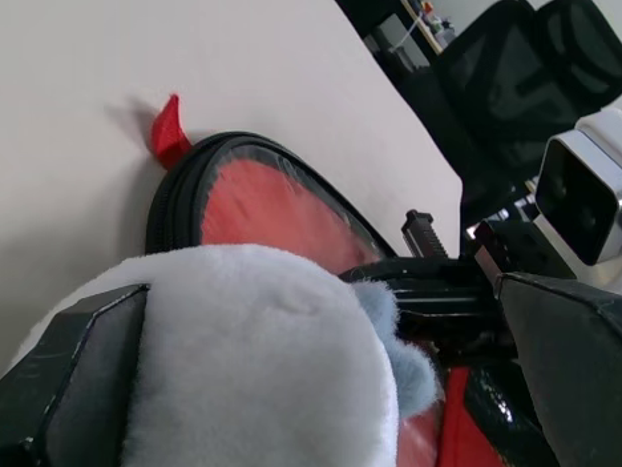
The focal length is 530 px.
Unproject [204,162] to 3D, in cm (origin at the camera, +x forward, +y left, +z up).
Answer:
(19.3, 4.0, 2.6)

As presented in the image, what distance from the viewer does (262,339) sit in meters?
0.092

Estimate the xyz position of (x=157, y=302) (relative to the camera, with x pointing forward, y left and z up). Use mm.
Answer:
(98, 29, -13)

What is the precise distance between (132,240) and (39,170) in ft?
0.112

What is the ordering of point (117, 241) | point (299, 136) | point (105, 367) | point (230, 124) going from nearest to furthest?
point (105, 367), point (117, 241), point (230, 124), point (299, 136)

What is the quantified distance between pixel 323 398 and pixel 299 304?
18 millimetres

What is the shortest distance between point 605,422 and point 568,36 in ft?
4.520

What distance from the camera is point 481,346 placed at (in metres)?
0.223

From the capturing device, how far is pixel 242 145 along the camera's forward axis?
22.7 centimetres

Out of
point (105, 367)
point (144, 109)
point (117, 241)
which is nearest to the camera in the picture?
point (105, 367)

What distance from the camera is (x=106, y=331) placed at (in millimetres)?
79

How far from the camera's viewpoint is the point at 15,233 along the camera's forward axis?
129 millimetres

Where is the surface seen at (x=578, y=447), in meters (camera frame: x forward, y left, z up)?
(0.081, -0.040, -0.032)

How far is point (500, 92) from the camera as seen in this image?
4.345ft

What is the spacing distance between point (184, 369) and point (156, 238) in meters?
0.078

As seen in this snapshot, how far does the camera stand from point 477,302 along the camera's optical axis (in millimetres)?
207

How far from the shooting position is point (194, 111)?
0.769ft

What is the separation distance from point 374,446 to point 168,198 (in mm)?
114

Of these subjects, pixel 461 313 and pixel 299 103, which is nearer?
pixel 461 313

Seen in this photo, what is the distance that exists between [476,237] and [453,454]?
0.093 m

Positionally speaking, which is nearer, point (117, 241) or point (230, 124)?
point (117, 241)

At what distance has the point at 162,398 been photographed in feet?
0.285
